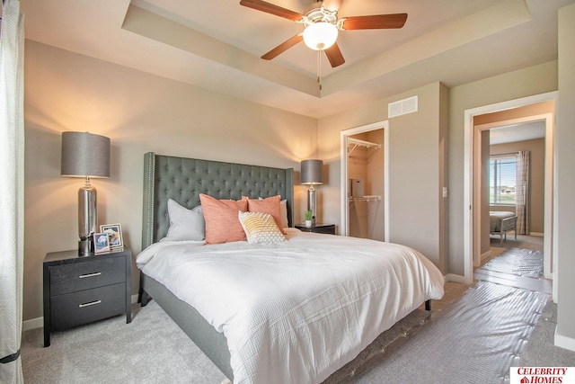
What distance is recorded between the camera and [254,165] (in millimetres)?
3779

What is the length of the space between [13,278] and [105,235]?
0.98 m

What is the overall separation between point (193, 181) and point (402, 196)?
2.75 metres

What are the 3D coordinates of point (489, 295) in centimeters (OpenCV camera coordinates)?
(227, 116, 291)

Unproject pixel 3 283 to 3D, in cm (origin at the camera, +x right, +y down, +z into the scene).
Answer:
(-149, 48, 135)

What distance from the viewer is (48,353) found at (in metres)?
1.86

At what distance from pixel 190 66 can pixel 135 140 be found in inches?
39.4

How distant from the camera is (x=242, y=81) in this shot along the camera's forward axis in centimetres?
315

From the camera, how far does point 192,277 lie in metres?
1.64

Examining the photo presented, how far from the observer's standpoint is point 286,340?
47.3 inches

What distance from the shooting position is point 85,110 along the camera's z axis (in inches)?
100

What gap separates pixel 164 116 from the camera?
9.91 feet

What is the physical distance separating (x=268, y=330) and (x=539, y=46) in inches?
134

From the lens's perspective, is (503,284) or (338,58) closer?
(338,58)

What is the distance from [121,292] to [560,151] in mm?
3765

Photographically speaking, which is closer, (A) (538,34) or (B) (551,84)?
(A) (538,34)

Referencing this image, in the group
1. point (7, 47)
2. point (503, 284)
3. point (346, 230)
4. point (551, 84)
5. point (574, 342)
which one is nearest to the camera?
point (7, 47)

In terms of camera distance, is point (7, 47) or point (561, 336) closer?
point (7, 47)

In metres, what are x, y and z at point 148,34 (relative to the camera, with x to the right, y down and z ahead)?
(-1.24, -1.40, 2.29)

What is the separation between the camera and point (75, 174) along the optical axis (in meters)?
2.17

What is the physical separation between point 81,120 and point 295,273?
2583 millimetres

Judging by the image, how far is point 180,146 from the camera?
3.12 metres

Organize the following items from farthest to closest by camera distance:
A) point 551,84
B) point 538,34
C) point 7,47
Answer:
point 551,84, point 538,34, point 7,47
